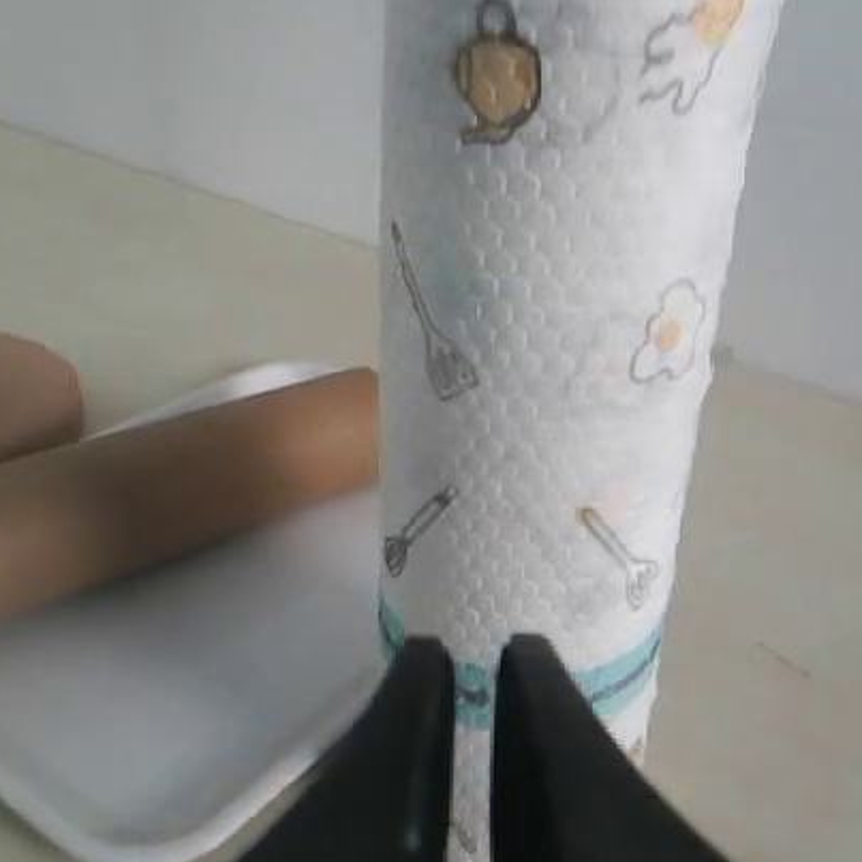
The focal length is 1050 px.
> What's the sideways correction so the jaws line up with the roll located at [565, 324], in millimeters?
Right 18 mm.
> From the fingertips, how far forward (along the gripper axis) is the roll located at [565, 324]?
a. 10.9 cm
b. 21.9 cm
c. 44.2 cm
a
